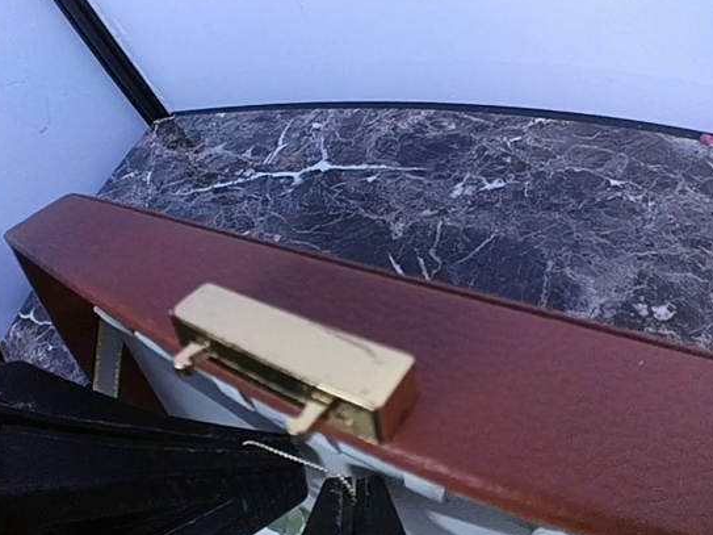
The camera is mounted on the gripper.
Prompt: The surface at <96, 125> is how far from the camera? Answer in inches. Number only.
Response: 22.8

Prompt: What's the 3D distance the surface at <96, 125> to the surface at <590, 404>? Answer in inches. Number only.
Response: 28.0

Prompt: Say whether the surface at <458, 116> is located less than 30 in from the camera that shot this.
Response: yes

